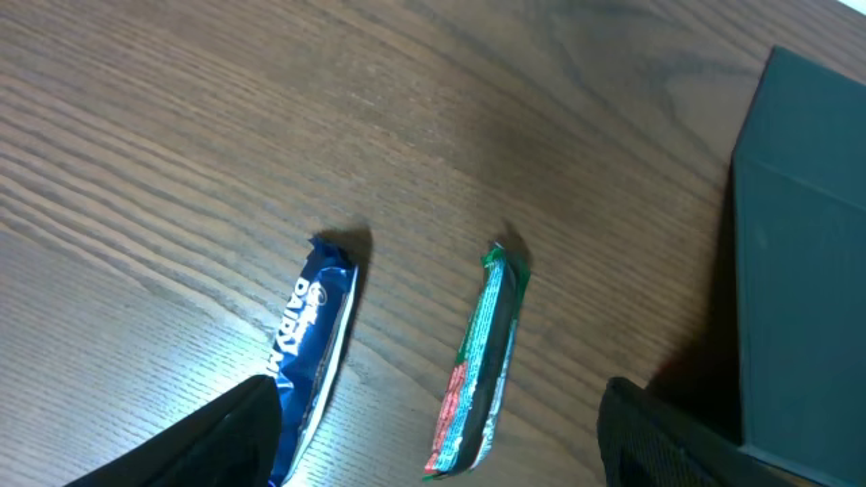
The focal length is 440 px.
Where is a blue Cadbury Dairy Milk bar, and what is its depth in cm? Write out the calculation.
Location: (311, 333)
Edges: (270, 355), (334, 373)
Apparent size = sqrt((334 - 270)^2 + (373 - 355)^2) = 66 px
Actual size: about 3.7 cm
Distance = focal length * actual size / apparent size = 440 * 3.7 / 66 = 24.7 cm
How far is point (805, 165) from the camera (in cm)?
28.7
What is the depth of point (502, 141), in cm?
27.2
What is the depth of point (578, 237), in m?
0.275
